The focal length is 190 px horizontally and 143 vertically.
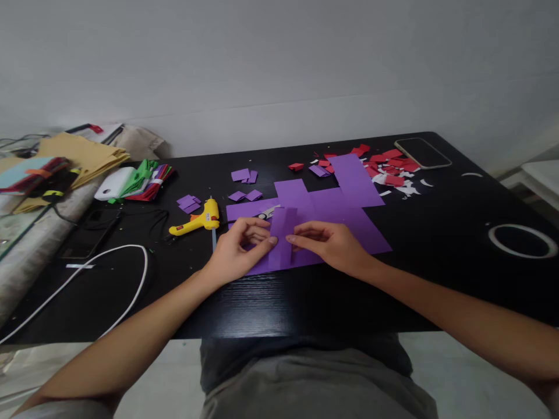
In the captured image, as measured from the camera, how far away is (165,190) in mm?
510

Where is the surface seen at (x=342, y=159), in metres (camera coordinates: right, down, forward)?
(0.164, -0.174, 0.500)

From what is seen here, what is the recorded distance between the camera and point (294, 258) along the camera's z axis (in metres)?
0.35

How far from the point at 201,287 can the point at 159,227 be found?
262mm

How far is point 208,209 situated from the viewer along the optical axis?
41.0cm

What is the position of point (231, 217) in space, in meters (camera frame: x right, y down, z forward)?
(-0.113, 0.023, 0.426)

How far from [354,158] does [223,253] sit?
446mm

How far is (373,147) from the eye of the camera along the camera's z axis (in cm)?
54.2

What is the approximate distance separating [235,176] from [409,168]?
0.44 meters

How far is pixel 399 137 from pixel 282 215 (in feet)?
1.67

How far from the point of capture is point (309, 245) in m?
0.28

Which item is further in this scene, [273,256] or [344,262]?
[273,256]

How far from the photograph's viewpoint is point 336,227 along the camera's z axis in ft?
0.95

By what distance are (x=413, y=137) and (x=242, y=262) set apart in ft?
2.07

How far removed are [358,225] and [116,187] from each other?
2.017ft

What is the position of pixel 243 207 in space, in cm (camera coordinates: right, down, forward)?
(-8.8, -0.8, 43.6)

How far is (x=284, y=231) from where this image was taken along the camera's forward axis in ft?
0.98

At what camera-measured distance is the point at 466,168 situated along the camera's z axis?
470 mm

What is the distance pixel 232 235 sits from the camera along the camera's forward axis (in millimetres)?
271
